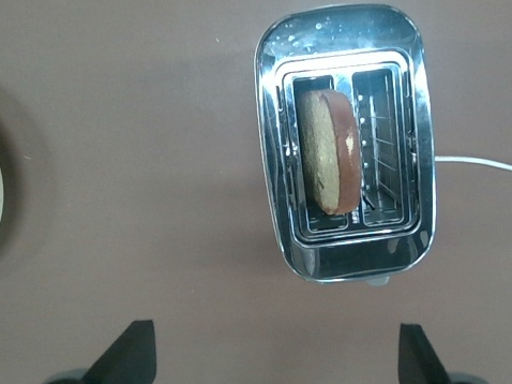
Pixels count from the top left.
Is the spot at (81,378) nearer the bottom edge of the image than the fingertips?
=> Yes.
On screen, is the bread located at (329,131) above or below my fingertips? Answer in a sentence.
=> The bread located at (329,131) appears above the fingertips in the photo.
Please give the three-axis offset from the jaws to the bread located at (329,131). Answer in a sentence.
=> Using the gripper's own axes, the move from the fingertips to the bread located at (329,131) is 1.1 in to the right, 3.1 in up and 6.7 in forward.
